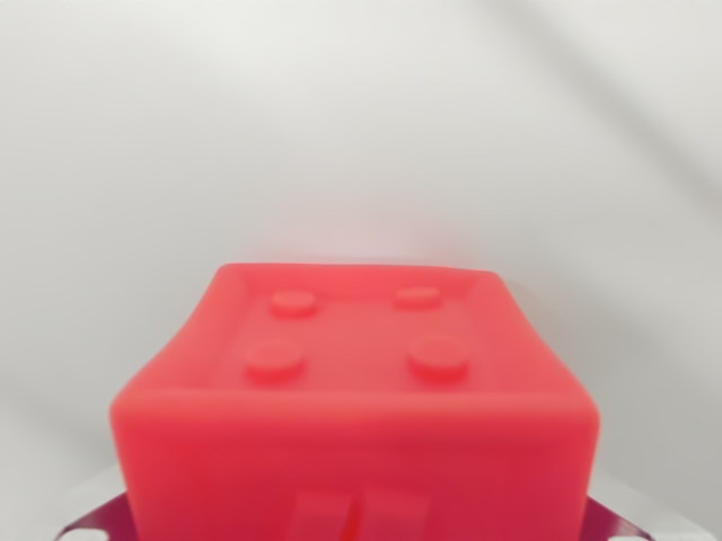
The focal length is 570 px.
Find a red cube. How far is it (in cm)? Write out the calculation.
Location: (327, 402)
Endpoints: (114, 402), (591, 402)
Size in pixels = 591 - 114 = 477 px
Physical size ≈ 5.6 cm
Depth = focal length · physical size / size in pixels = 570 · 5.6 / 477 = 6.7 cm
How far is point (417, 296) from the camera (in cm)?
9.5
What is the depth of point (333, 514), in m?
0.070
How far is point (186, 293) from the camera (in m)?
0.119
